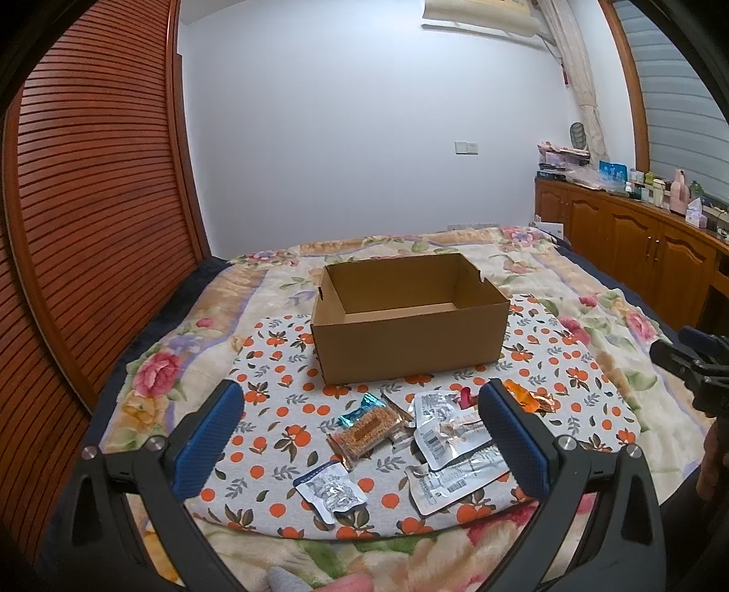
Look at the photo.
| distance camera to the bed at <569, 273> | 30.7 in. |
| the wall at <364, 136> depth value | 64.4 in. |
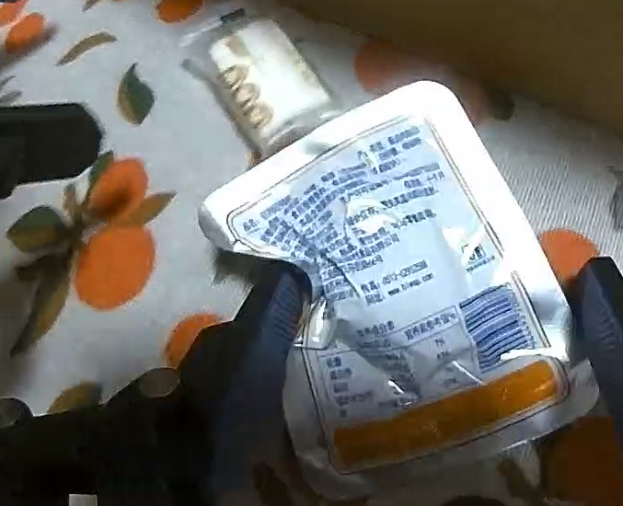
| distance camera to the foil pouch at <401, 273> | 4.6 in. |
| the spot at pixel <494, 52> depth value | 5.1 in. |
